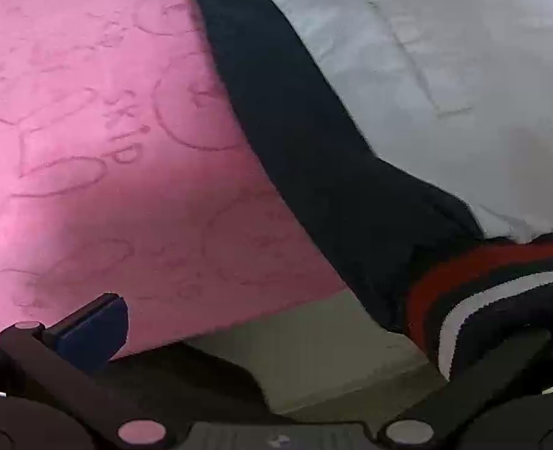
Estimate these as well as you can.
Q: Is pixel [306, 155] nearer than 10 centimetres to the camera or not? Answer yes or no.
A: no
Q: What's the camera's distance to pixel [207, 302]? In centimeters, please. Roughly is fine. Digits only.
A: 22
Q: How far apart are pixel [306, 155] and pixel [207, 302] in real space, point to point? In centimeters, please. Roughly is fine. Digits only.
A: 9
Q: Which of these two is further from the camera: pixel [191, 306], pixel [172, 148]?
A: pixel [191, 306]
